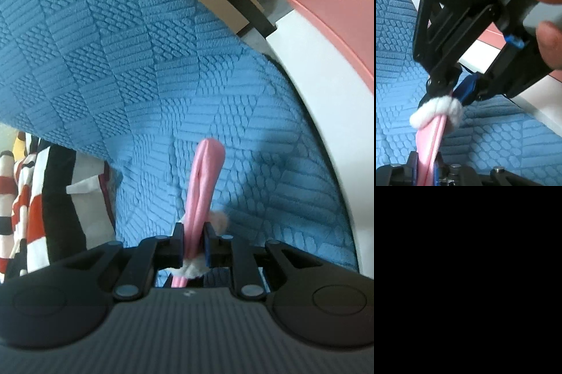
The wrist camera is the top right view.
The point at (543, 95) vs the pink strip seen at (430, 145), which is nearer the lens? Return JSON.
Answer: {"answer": "pink strip seen at (430, 145)"}
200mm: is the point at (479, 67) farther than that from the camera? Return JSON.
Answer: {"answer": true}
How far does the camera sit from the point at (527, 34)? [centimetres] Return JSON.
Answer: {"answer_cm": 11.7}
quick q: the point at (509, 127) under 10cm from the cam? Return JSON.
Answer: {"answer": false}
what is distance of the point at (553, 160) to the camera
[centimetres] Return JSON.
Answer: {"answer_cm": 17.7}
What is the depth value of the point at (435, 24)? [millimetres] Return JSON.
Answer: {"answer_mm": 111}
